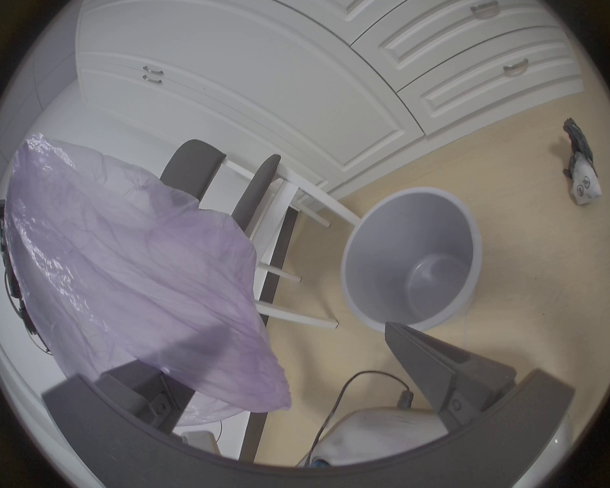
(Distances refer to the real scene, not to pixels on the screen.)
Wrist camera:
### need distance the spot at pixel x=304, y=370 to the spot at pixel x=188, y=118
118.1 cm

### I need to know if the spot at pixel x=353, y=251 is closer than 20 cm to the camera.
no

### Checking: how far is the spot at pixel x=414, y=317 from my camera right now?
32.7 cm

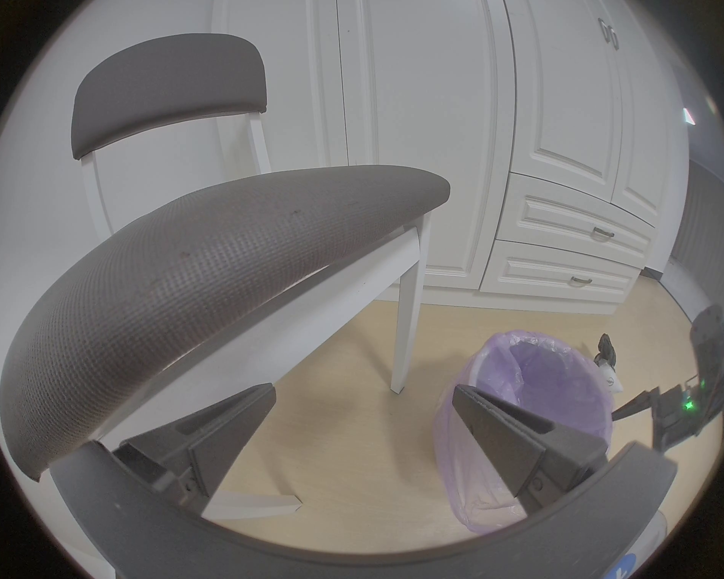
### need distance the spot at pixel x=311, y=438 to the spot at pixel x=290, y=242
44.5 cm

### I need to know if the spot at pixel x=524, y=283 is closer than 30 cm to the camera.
no

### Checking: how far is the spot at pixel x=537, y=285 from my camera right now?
52.1 cm

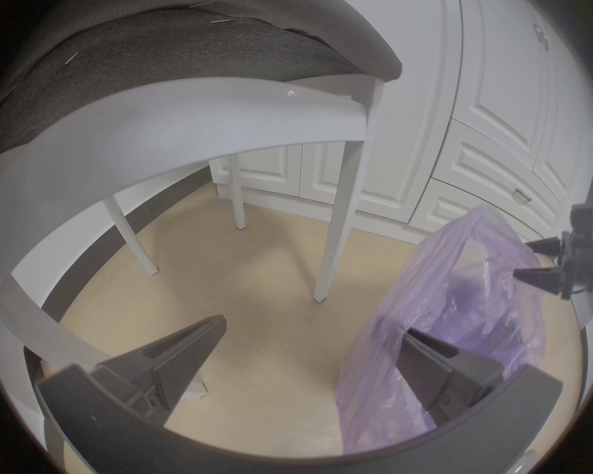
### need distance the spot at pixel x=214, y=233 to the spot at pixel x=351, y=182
51.1 cm

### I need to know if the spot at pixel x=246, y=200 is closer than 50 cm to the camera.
no

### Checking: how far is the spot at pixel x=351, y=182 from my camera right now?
18.9 cm

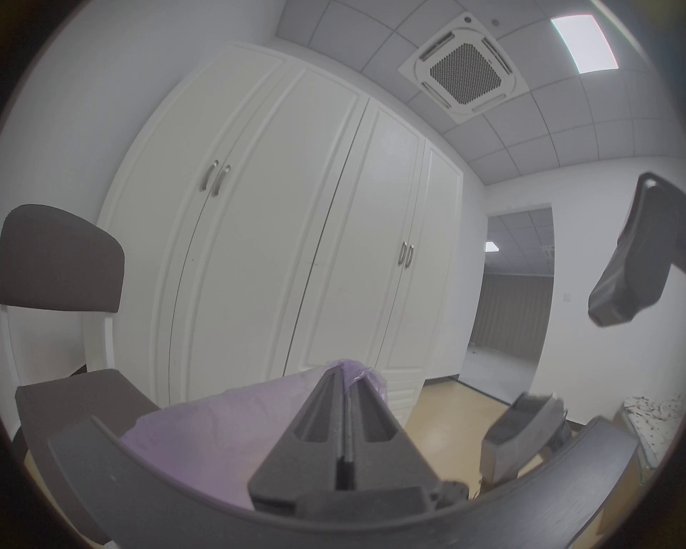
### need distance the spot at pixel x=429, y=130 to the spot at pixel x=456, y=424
302.4 cm

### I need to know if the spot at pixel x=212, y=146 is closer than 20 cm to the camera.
no

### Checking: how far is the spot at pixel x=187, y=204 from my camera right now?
44.8 cm

